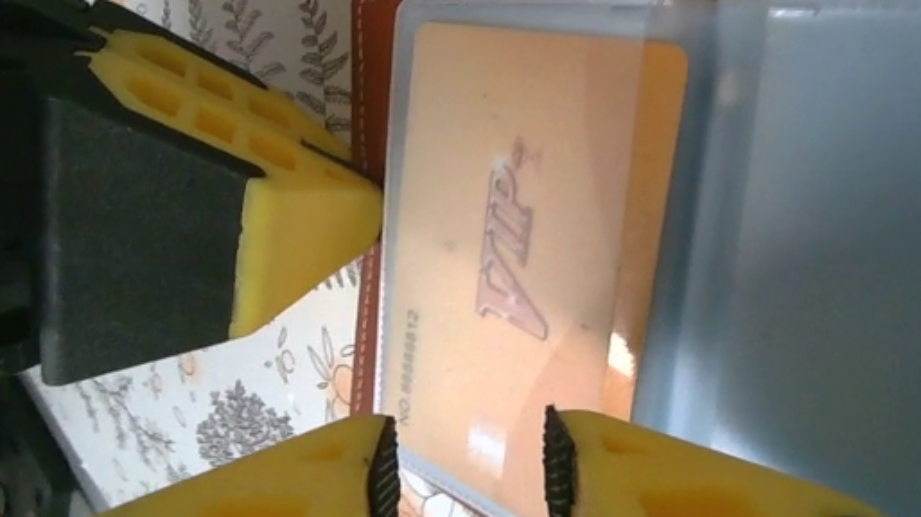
the tan-orange card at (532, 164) depth along approach from fingertips (millimeters) = 38
sideways alignment to the tan-orange card (millimeters; positive means right) = 11
Image vertical correction to aim the gripper at the tan-orange card = up
